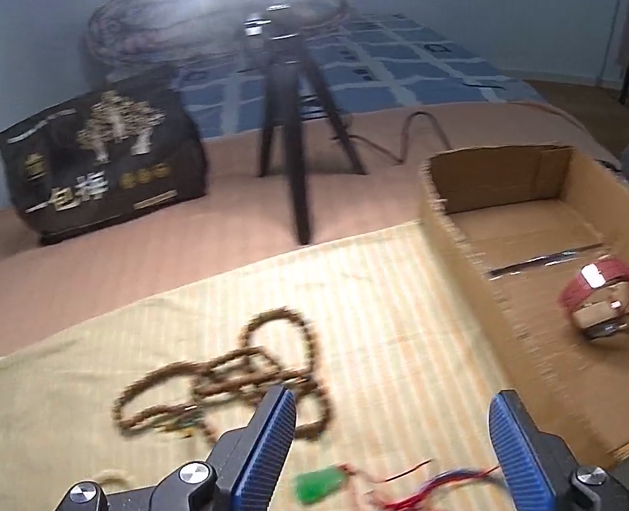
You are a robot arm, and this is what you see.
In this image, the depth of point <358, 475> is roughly 7.7 inches.
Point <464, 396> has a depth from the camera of 8.6 inches.
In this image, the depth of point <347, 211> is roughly 14.8 inches.
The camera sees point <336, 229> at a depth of 14.1 inches.
